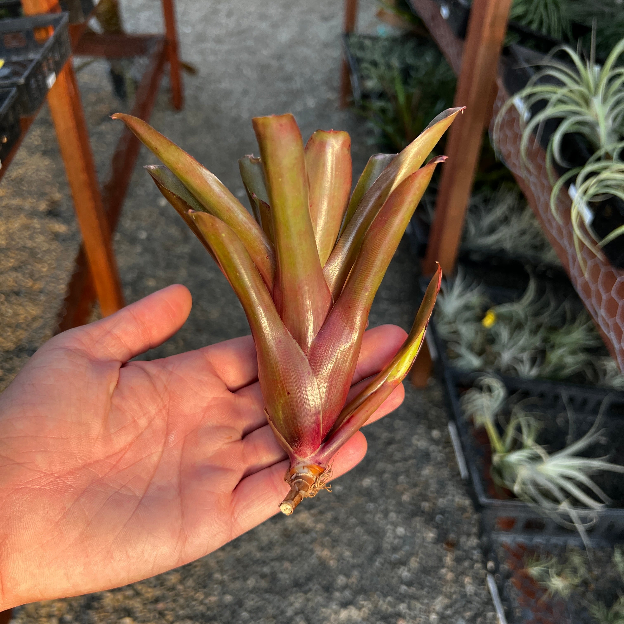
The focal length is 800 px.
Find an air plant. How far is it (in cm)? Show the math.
Pixel: (306, 271)
Endpoints: (281, 115), (325, 486)
Size in pixels = sqrt((325 - 281)**2 + (486 - 115)**2) = 374 px
Real size ~ 11.4 cm
Distance from the camera = focal length * real size / size in pixels = 800 * 11.4 / 374 = 24.4 cm
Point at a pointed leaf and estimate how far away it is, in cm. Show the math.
Pixel: (360, 296)
Endpoints: (325, 435), (435, 158)
Size in pixels = sqrt((435 - 325)**2 + (435 - 158)**2) = 298 px
Real size ~ 9.1 cm
Distance from the camera = focal length * real size / size in pixels = 800 * 9.1 / 298 = 24.4 cm
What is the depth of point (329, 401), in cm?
24.4
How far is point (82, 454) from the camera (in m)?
0.249
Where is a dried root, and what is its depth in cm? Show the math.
Pixel: (304, 484)
Endpoints: (279, 507), (330, 467)
Size in pixels = sqrt((330 - 279)**2 + (507 - 467)**2) = 65 px
Real size ~ 1.9 cm
Distance from the camera = focal length * real size / size in pixels = 800 * 1.9 / 65 = 23.4 cm
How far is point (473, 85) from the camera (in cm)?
31.8
